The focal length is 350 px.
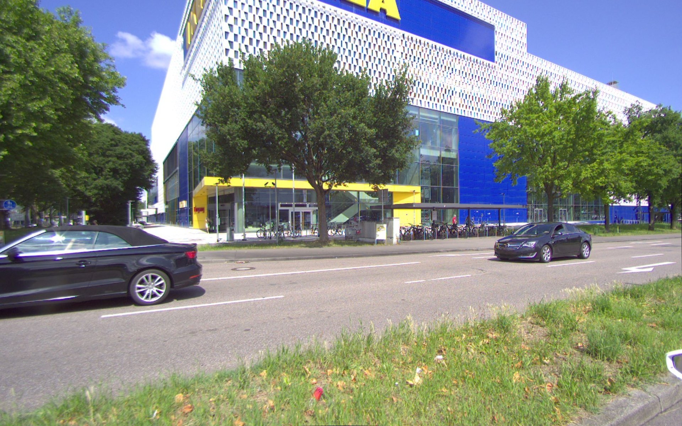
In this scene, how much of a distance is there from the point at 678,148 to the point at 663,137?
2154mm

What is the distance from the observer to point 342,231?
31.5m

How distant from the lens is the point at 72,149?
30851mm

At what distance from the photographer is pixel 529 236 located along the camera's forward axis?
41.8 feet

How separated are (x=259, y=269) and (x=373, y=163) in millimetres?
9964

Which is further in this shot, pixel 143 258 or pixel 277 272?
pixel 277 272

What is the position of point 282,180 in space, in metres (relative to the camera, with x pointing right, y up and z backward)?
(-6.22, 3.43, -35.75)

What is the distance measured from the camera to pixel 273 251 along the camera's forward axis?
14.7 m

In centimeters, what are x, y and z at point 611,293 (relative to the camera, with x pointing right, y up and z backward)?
(409, -114, -534)

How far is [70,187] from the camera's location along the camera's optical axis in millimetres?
54005

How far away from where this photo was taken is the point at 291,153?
62.2ft

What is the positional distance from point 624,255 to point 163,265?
1540 centimetres

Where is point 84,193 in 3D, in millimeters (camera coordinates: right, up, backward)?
(-47878, 3941, -64707)

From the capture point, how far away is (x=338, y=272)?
9.03 m

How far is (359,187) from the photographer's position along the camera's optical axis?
4182 centimetres

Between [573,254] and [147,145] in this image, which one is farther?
[147,145]

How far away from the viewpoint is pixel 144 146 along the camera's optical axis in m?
62.1

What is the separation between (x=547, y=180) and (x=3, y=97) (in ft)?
137

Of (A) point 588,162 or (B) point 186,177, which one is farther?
(B) point 186,177

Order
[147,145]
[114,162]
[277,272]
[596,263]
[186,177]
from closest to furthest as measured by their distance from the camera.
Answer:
1. [277,272]
2. [596,263]
3. [186,177]
4. [114,162]
5. [147,145]

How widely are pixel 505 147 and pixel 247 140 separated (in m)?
23.3

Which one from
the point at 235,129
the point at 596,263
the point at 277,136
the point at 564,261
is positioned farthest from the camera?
the point at 277,136

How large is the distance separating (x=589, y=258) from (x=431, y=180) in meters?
48.2
